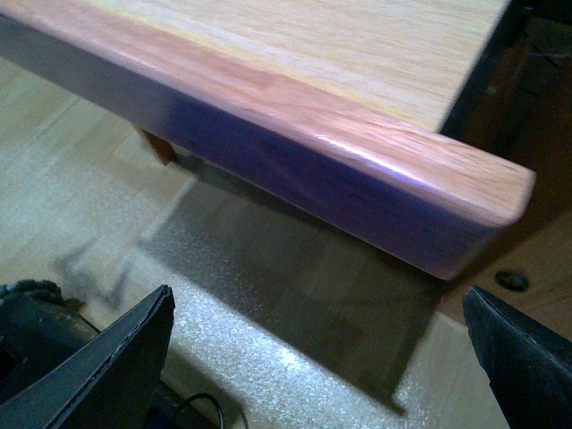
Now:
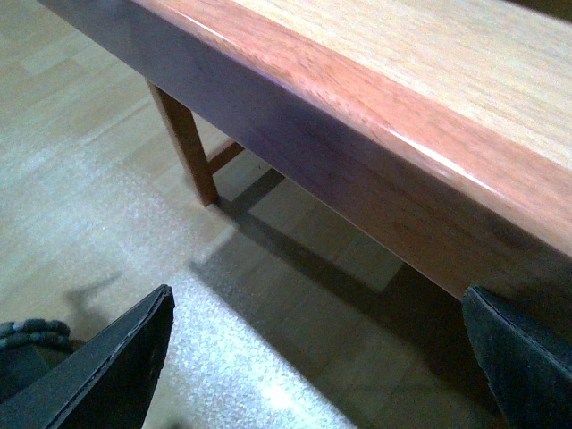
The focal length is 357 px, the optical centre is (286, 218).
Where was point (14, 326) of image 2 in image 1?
[8, 288]
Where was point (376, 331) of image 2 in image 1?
[331, 239]
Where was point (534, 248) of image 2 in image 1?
on the gripper
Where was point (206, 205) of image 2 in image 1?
[165, 163]
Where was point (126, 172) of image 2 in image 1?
[86, 149]
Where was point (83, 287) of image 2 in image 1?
[66, 254]
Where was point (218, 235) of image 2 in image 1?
[181, 187]
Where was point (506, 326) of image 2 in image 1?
on the gripper
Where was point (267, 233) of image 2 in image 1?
[225, 177]
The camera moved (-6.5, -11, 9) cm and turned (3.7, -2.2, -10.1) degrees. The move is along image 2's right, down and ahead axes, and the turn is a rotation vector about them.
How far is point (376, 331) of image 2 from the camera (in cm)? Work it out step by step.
Match in image 1: (331, 239)
Lens distortion: small
With the camera's turn undone = (331, 239) rotated by (-3.7, 2.2, 10.1) degrees = (339, 271)
Parallax in y = 271 − 331 = -60 px
Pixels from centre = 271 − 218 = 53 px
Depth = (focal length × move down − pixels from centre × move ahead) ÷ parallax = (357 × (-11) − 53 × 9) ÷ (-60) = (-3927 − 477) ÷ (-60) = -4404 ÷ (-60) = 73.4 cm
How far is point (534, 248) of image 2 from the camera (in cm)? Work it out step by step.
Match in image 1: it moves with the camera, so can't triangulate
Depth ≈ 7.9 cm
